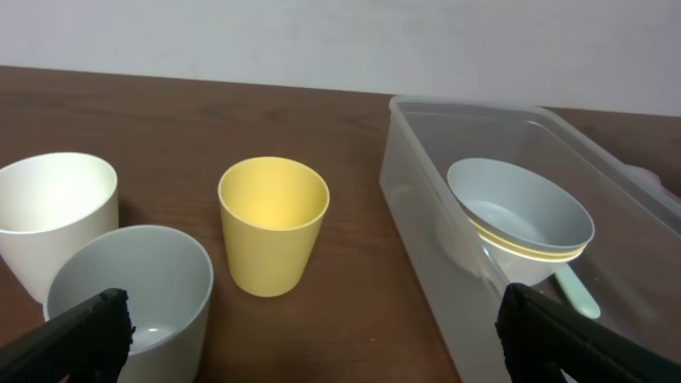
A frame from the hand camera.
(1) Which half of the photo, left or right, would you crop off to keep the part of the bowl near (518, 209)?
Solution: Left
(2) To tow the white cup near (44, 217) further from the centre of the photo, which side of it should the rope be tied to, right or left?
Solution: Left
